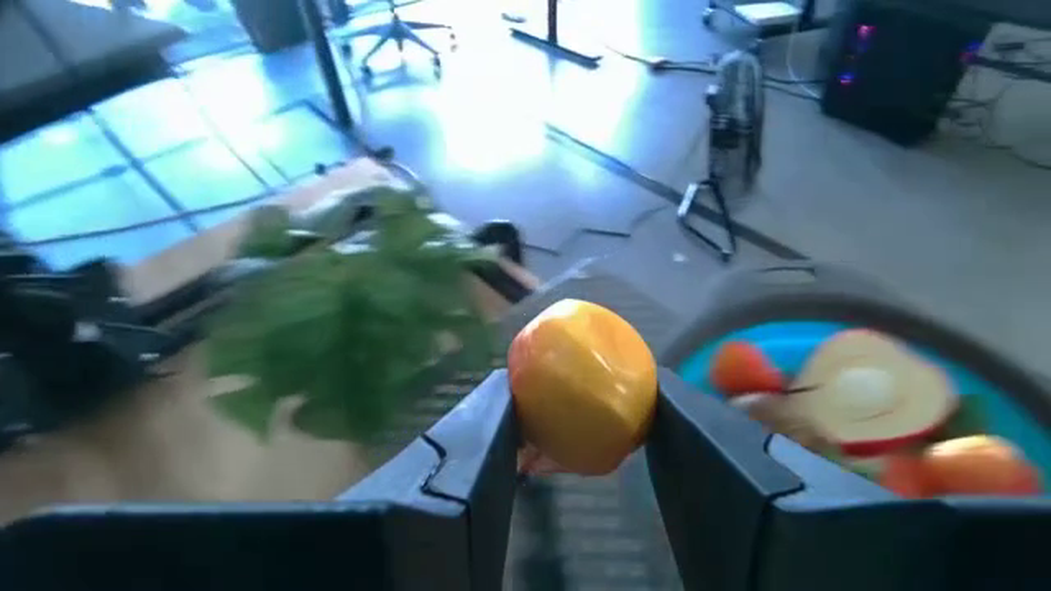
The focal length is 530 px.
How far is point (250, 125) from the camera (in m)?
2.589
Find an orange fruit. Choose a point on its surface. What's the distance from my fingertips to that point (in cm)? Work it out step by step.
Where the fingertips would meet: at (587, 385), depth ≈ 10.9 cm
Orange fruit: at (582, 366), depth ≈ 8.7 cm
Forward = object depth - fingertip depth = 8.7 - 10.9 = -2.2 cm
Right of the fingertips ≈ -0.3 cm
Down from the fingertips ≈ -0.7 cm
Total distance = √(forward² + right² + down²) = √((-2.2)² + (-0.3)² + (-0.7)²) = 2.3 cm
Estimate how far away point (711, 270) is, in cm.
178.3
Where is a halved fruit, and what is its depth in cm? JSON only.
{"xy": [877, 399], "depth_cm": 22.7}
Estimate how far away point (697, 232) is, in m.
1.899
